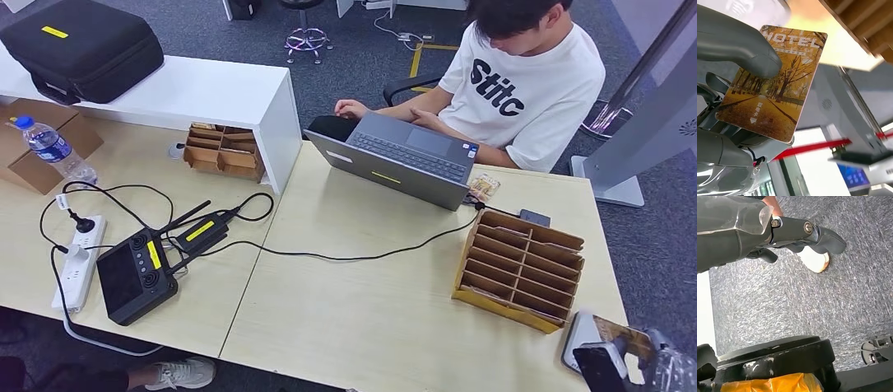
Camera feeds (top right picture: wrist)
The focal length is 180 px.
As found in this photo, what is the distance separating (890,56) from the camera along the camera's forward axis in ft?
0.792

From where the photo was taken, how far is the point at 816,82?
61.61 inches

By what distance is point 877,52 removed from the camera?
0.239 metres

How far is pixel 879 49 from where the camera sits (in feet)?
0.773

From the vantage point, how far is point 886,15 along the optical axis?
7.90 inches
